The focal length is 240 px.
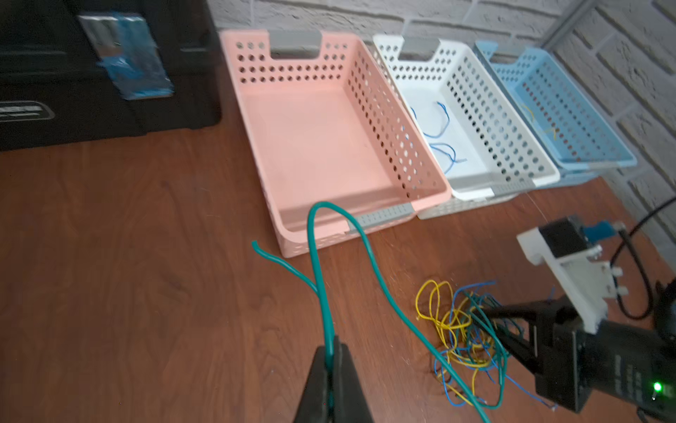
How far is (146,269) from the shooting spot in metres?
0.26

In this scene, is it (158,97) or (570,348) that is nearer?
(570,348)

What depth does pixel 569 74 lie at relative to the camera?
0.59 metres

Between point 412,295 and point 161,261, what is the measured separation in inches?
11.79

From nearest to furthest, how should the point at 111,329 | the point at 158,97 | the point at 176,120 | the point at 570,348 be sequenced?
the point at 570,348, the point at 111,329, the point at 158,97, the point at 176,120

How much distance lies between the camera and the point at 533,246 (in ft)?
0.80

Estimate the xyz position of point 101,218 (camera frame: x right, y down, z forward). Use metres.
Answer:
(-0.261, 0.001, 0.266)

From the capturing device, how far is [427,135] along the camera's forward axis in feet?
1.43

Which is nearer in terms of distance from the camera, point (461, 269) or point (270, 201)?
point (270, 201)

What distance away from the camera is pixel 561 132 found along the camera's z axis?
50.8 cm

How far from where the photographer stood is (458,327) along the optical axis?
0.29 metres

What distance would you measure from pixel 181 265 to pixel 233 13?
0.39 m

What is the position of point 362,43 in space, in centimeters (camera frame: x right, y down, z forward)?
(4.5, -25.4, 37.1)

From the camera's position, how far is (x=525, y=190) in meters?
0.32

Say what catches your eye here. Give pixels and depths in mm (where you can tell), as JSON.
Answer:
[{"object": "green cable", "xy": [325, 315]}, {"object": "white basket", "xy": [475, 109], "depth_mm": 448}, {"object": "blue basket", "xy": [571, 105], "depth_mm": 490}]

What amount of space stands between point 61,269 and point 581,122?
0.84 m

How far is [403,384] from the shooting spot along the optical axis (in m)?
0.26

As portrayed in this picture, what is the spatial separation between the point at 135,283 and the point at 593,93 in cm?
93.5
